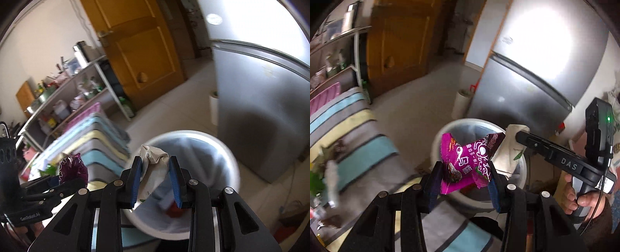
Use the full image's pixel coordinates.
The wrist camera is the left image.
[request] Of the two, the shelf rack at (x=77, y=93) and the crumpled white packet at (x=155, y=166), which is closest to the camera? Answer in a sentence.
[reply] The nearer one is the crumpled white packet.
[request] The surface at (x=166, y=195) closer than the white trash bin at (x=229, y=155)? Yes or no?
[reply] No
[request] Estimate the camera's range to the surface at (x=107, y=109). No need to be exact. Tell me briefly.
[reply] 57 inches, roughly.
